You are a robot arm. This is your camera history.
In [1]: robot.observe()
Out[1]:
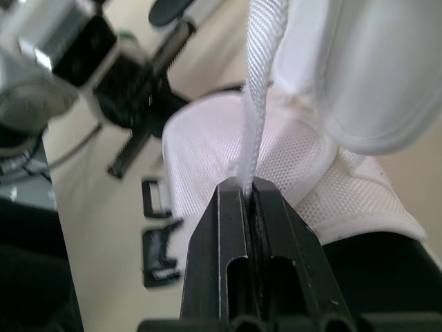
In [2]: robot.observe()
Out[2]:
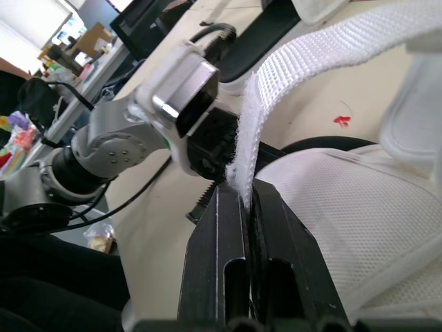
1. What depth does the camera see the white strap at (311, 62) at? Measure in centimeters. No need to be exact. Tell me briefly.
Looks like 8 centimetres.
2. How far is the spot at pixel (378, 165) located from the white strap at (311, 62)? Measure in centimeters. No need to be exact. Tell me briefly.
Best guess: 7 centimetres.
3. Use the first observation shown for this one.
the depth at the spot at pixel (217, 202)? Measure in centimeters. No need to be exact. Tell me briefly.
It's roughly 7 centimetres from the lens.
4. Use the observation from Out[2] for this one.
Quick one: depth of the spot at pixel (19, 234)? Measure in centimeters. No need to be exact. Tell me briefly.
31 centimetres from the camera.
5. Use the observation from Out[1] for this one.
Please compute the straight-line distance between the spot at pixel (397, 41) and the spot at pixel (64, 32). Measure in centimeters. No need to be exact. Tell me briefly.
15 centimetres or so.
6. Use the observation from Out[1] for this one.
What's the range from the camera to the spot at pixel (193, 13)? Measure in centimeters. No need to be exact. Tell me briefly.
It's about 29 centimetres away.
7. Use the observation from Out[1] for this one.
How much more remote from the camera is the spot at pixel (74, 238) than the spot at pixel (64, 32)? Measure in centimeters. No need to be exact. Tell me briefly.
Depth difference is 14 centimetres.
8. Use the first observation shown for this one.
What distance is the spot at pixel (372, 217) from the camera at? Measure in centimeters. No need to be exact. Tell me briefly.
Depth: 9 centimetres.
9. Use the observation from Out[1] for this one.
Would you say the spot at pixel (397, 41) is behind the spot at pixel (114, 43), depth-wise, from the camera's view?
Nope.
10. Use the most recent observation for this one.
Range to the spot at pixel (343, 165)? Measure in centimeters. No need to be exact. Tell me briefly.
That's 13 centimetres.
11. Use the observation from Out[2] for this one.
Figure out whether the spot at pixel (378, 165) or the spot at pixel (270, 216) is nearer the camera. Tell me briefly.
Pretty sure it's the spot at pixel (270, 216).
